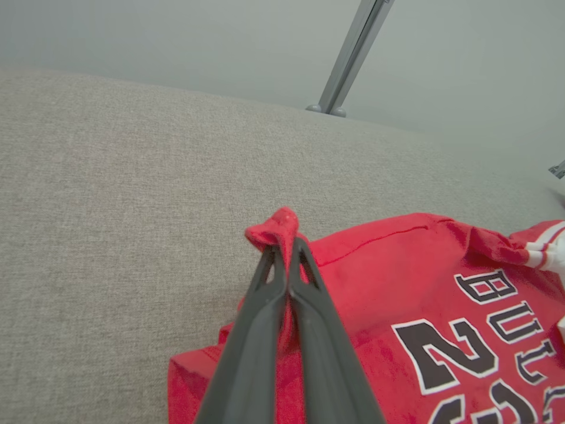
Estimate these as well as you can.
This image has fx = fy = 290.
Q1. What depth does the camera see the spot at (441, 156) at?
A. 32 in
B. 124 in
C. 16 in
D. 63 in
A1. C

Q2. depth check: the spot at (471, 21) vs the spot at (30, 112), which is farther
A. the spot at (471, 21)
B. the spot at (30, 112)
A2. A

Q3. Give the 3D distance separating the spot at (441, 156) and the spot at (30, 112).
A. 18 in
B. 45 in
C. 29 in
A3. A

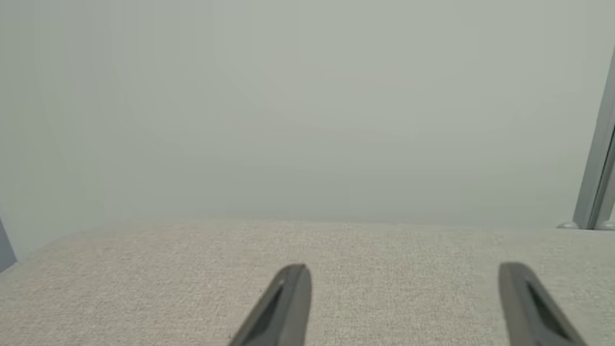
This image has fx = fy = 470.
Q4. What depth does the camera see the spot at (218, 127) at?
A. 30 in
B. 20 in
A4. A

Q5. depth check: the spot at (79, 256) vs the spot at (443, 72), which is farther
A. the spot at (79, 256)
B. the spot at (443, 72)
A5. B

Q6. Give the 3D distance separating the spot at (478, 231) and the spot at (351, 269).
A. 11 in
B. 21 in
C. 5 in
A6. C

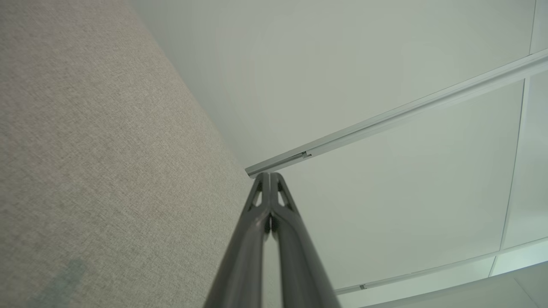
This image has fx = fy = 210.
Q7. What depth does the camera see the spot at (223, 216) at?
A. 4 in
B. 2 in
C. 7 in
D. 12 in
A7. D

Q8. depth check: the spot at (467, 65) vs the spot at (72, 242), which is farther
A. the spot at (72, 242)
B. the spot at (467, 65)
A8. B

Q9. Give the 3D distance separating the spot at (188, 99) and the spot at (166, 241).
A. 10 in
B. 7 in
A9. A

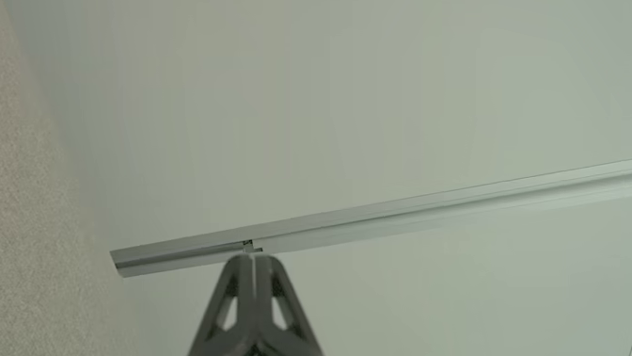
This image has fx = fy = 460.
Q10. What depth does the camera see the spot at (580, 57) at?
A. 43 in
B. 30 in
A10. B

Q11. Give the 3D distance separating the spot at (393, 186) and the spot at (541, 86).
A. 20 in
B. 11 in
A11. B

